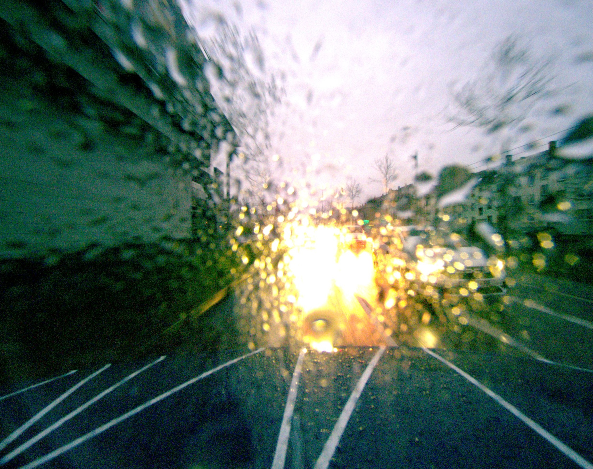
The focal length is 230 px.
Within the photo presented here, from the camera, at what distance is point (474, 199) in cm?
5177

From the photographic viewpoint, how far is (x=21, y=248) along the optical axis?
10.7m

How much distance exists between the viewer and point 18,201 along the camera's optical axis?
34.7ft

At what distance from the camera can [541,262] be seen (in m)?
8.02

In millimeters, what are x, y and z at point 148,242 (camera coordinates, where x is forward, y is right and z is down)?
(18666, -11452, 587)

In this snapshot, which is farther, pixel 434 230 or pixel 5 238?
pixel 434 230

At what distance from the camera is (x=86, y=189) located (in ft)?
45.4

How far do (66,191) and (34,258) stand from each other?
3.79 meters

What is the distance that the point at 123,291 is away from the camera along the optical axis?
19.3ft

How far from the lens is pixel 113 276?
7.97 m

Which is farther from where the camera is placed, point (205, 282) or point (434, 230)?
point (434, 230)

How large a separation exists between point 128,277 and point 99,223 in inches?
375

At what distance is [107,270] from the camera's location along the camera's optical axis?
29.8 feet

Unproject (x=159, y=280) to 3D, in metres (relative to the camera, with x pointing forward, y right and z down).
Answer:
(6.76, -3.82, 1.26)

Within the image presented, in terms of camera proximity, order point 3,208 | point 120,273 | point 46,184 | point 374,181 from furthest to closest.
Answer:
point 374,181
point 46,184
point 3,208
point 120,273

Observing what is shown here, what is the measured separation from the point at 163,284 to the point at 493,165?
28.7 metres

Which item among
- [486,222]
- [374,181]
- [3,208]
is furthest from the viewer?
[486,222]

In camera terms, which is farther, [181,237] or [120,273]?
[181,237]

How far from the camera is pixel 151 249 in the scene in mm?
17330

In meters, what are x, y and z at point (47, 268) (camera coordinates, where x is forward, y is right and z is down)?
(9.59, -9.74, 1.31)

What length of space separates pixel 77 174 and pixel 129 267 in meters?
7.91

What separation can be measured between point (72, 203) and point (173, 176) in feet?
35.0

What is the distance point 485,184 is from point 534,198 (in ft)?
57.2
